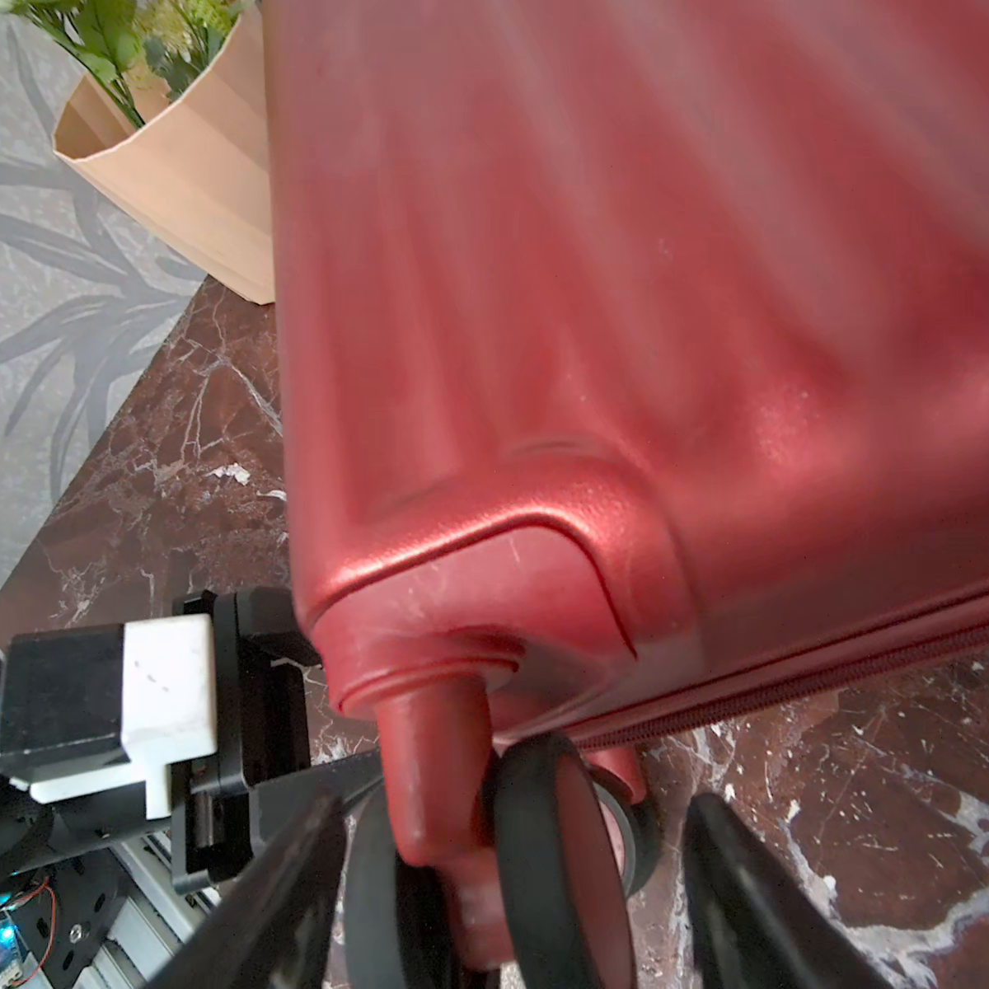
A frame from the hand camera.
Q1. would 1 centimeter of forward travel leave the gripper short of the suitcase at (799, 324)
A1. Yes.

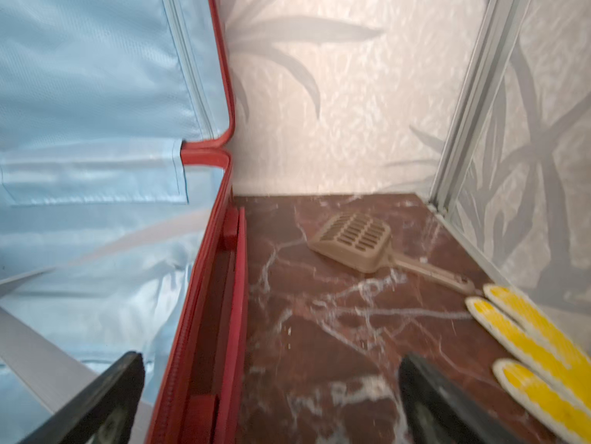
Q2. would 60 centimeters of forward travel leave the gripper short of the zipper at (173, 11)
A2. No.

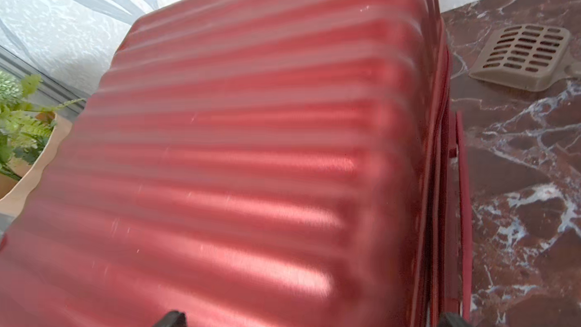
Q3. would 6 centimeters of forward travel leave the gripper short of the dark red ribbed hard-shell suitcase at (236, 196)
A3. Yes.

